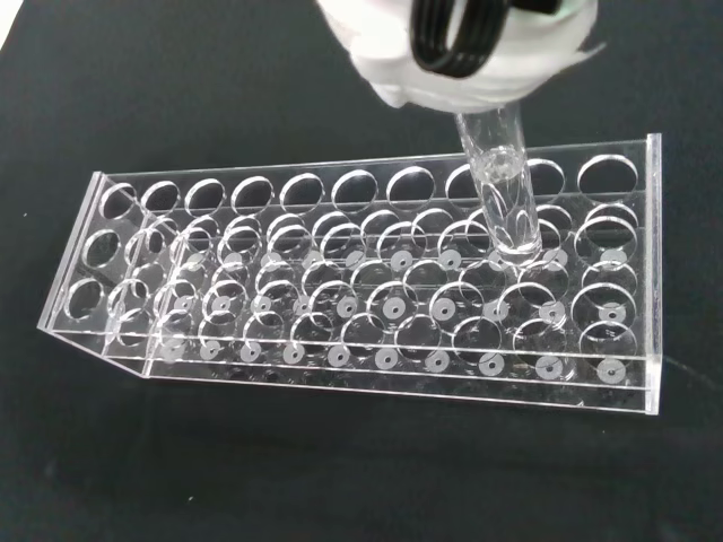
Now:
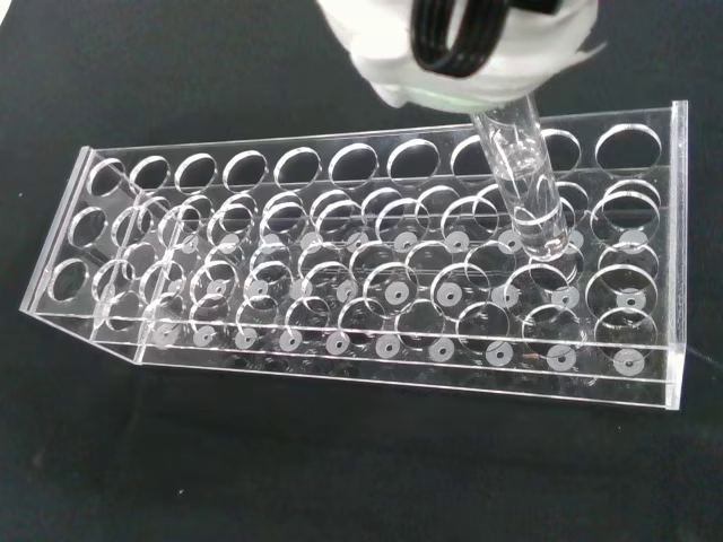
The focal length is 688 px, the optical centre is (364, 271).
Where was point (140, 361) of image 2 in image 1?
[148, 375]
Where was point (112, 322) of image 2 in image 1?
[123, 338]
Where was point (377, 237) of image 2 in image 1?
[378, 257]
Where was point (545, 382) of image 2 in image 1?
[533, 390]
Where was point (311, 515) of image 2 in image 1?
[316, 518]
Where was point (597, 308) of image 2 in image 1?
[581, 322]
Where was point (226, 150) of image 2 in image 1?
[233, 176]
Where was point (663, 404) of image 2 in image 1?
[643, 410]
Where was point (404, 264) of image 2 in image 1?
[403, 282]
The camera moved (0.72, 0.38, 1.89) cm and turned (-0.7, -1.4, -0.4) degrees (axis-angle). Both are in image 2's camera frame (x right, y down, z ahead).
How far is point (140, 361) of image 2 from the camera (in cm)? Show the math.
Same point in image 1: (148, 375)
Lens distortion: small
Without the rotation = (148, 375) rotated by (0.7, 1.4, 0.4) degrees = (166, 364)
Shift in x = 166 − 140 = 26 px
Pixels from centre = 166 − 364 = -198 px
Depth = (focal length × move right − pixels from centre × move ahead) / shift = (688 × 0.72 − (-198) × 1.89) / 26 = (495.36 − (-374.22)) / 26 = 869.58 / 26 = 33.4 cm
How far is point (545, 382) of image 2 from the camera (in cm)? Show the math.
Same point in image 1: (533, 390)
Lens distortion: small
Without the rotation = (533, 390) rotated by (0.7, 1.4, 0.4) degrees = (550, 383)
Shift in x = 550 − 545 = 5 px, too small to triangulate
Depth by eye ≈ 26.7 cm
